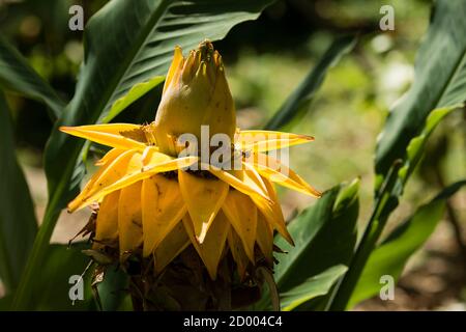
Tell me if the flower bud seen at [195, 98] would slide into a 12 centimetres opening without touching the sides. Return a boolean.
true
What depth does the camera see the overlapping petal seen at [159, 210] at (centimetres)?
75.8 centimetres
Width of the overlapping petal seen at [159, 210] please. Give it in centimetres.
2.6 centimetres
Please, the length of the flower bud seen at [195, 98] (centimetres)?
7.2 centimetres
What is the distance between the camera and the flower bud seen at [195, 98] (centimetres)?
78.4 centimetres
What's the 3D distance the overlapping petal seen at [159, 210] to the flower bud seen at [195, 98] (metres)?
0.077 metres
